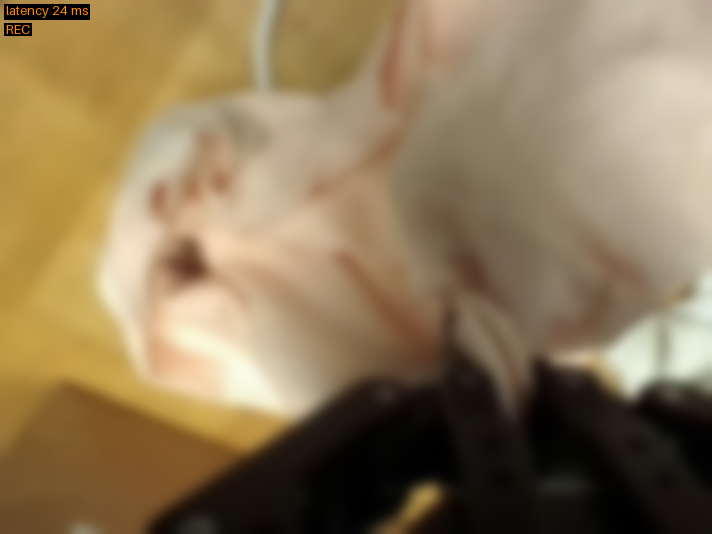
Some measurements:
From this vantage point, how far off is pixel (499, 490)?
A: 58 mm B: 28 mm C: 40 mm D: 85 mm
D
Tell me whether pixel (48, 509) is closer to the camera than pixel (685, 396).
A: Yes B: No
B
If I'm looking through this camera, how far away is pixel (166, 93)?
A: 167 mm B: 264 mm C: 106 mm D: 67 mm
B
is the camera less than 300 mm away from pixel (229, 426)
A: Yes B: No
B
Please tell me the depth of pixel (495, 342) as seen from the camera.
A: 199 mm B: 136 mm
B
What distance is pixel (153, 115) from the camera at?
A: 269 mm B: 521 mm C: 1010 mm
A
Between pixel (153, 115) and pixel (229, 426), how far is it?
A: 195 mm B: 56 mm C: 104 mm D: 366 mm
A
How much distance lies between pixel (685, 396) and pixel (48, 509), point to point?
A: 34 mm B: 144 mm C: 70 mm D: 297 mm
D
